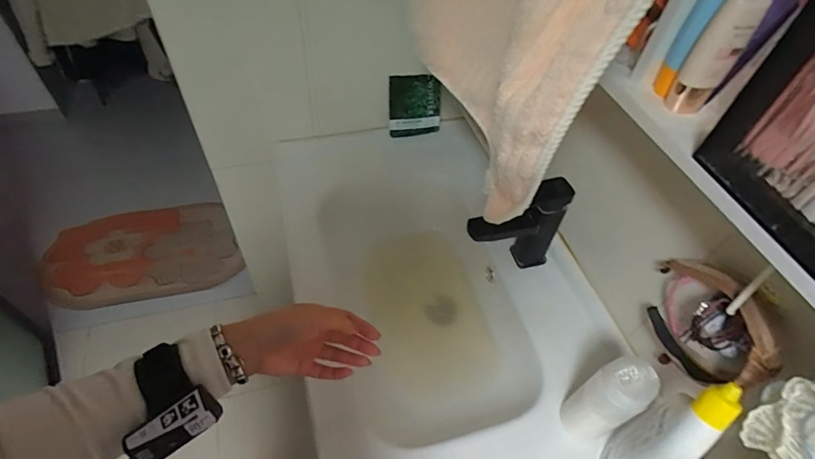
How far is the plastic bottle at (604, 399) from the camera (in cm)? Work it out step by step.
Opposite edges: (563, 426), (654, 369)
True size ≈ 13.3 cm
Apparent size = √((654 - 563)² + (426 - 369)²) = 107 px
Focal length ≈ 440 px
Depth = focal length · true size / apparent size = 440 · 13.3 / 107 = 54.7 cm
